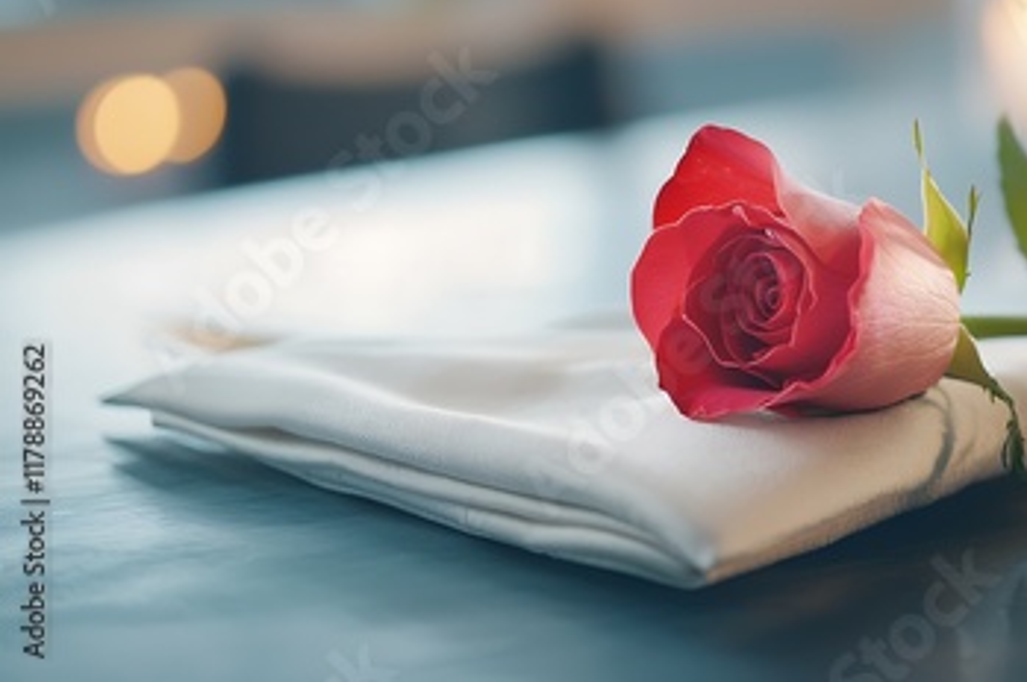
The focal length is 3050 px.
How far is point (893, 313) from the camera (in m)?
0.575
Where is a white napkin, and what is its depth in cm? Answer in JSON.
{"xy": [595, 445], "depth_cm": 58.4}
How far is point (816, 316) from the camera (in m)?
0.575
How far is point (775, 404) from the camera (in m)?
0.578
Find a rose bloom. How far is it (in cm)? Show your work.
Position in the image: (787, 292)
Edges: (648, 239), (949, 354)
Size in pixels = √((949 - 648)² + (354 - 239)²) = 322 px
Actual size ≈ 6.2 cm
Depth = focal length × actual size / size in pixels = 3050 × 6.2 / 322 = 58.7 cm
